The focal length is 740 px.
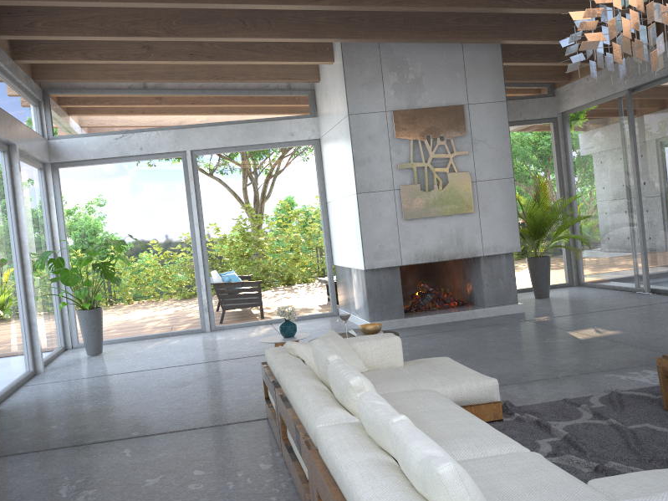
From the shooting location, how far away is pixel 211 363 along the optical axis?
803 centimetres

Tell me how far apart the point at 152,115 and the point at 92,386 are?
188 inches

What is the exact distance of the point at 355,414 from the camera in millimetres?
3270

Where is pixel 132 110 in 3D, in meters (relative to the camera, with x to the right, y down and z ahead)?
(-2.93, -2.03, 10.69)

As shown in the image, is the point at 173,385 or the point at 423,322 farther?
the point at 423,322

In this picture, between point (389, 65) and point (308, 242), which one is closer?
point (389, 65)

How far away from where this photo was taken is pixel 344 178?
32.0 feet

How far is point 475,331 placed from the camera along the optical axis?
8382 millimetres

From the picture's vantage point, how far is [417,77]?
924cm

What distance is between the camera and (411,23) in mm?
8585

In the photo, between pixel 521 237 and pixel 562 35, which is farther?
pixel 521 237

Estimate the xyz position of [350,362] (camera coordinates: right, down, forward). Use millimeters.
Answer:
(111, 755, 5001)

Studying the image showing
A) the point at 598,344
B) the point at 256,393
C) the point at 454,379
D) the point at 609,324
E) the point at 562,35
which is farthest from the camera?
the point at 562,35

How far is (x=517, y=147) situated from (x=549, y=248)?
6.22ft

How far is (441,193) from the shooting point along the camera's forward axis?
30.4ft

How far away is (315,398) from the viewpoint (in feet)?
11.5

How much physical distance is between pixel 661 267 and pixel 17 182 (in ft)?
26.8

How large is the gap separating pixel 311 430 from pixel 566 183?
965cm

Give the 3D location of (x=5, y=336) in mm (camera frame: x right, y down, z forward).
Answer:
(-3410, 894, 7554)

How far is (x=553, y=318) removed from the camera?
8787 mm

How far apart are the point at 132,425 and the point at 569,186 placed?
850 cm

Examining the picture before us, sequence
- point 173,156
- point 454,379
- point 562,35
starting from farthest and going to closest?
1. point 173,156
2. point 562,35
3. point 454,379

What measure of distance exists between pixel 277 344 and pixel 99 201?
603 centimetres
